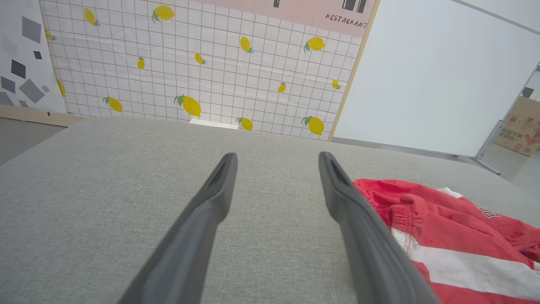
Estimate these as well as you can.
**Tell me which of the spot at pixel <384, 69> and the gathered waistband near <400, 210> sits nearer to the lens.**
the gathered waistband near <400, 210>

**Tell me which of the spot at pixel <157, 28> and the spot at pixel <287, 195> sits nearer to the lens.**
the spot at pixel <287, 195>

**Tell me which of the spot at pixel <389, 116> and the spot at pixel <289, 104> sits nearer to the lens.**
the spot at pixel <289, 104>

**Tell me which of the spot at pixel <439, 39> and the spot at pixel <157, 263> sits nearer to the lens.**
the spot at pixel <157, 263>

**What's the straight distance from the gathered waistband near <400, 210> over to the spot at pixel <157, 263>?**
about 28.2 centimetres

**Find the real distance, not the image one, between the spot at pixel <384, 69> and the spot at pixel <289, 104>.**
about 51.6 centimetres

